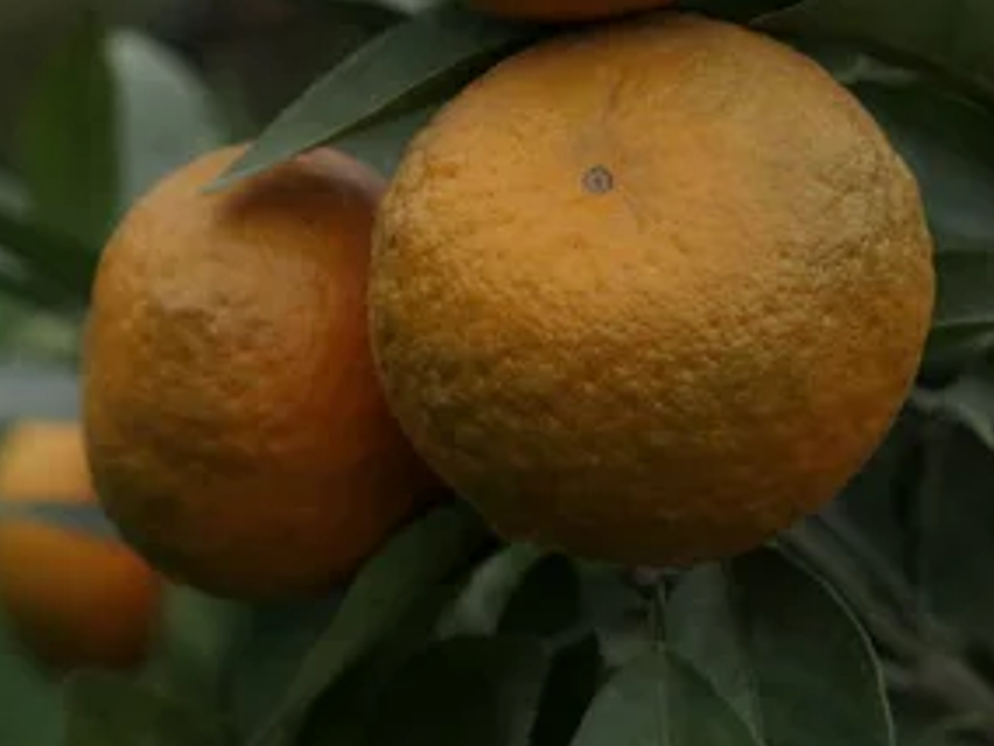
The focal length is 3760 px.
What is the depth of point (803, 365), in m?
0.46
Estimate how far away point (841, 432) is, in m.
0.46
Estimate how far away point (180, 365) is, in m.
0.50
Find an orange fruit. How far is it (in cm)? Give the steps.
Position in the image: (652, 288)
Edges: (386, 380), (918, 204)
Span in the image = √((918 - 386)² + (380 - 204)²) = 560 px
Physical span ≈ 6.8 cm
Distance = focal length · physical span / span in the image = 3760 · 6.8 / 560 = 45.7 cm
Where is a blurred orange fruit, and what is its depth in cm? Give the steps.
Position in the image: (246, 380)
Edges: (232, 148), (260, 597)
Span in the image = √((260 - 232)² + (597 - 148)²) = 450 px
Physical span ≈ 6.0 cm
Distance = focal length · physical span / span in the image = 3760 · 6.0 / 450 = 50.1 cm
